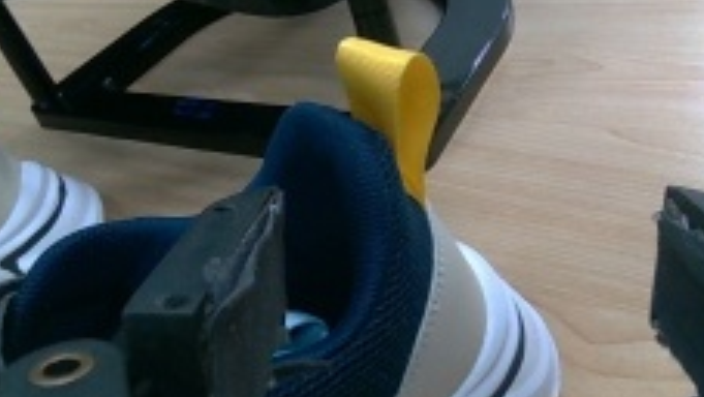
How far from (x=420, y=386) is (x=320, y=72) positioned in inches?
10.39

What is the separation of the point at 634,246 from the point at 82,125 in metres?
0.314

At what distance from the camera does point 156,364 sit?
2.77 inches

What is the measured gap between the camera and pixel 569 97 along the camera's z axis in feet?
1.020

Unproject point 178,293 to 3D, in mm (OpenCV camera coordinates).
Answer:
(-18, 10, 73)

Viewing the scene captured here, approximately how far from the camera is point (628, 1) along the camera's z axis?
363 mm

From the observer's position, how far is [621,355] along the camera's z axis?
204 mm

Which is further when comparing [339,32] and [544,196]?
[339,32]

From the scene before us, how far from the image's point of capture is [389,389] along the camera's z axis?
0.149 metres

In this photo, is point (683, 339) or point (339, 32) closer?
point (683, 339)

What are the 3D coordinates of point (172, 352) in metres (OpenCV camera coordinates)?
(-0.018, 0.016, 0.070)

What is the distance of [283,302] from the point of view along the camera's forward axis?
0.103 m

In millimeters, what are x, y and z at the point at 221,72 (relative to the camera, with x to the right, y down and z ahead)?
(-79, -77, 423)

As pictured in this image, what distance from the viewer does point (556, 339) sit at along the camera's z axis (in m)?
0.215

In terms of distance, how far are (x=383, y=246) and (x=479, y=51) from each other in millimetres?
226

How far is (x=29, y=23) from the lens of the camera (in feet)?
1.907

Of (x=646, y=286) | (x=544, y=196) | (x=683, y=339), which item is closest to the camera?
(x=683, y=339)

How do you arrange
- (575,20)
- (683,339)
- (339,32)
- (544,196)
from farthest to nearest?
(339,32)
(575,20)
(544,196)
(683,339)

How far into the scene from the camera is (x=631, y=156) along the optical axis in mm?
270

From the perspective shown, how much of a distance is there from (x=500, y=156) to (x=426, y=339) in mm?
156

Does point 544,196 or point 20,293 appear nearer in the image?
point 20,293

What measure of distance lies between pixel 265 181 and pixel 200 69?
0.913 ft
